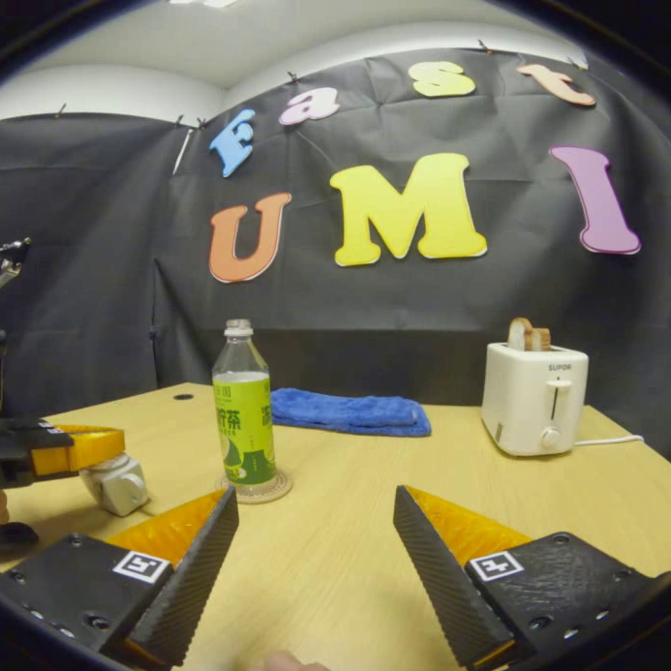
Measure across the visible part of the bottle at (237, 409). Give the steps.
True span ≈ 5.6 cm
Edges: (216, 412), (270, 407)
Span in pixels = sqrt((270 - 216)^2 + (412 - 407)^2) = 54 px
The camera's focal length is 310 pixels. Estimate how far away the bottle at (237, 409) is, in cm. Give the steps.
Depth = focal length * true span / span in pixels = 310 * 5.6 / 54 = 32.1 cm
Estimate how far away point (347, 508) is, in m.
0.289
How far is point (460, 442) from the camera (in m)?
0.436
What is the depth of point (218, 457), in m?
0.428
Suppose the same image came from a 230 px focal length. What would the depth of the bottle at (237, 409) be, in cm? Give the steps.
Depth = focal length * true span / span in pixels = 230 * 5.6 / 54 = 23.9 cm
